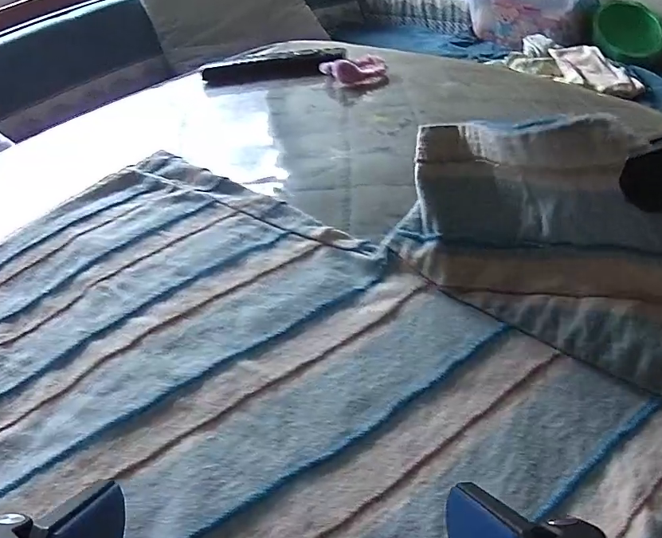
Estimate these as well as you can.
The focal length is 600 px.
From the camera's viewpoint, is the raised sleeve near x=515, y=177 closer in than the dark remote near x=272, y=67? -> Yes
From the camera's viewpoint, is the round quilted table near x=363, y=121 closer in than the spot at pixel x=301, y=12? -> Yes
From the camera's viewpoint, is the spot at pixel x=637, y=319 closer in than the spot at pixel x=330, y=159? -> Yes
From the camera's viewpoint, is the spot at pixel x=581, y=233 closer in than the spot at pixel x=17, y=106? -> Yes
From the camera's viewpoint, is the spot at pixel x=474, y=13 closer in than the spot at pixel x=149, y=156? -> No
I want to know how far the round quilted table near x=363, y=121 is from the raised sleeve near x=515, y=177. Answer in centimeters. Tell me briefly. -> Around 26.5 cm.
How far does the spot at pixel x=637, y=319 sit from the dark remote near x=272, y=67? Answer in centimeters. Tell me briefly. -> Around 52.5 cm.
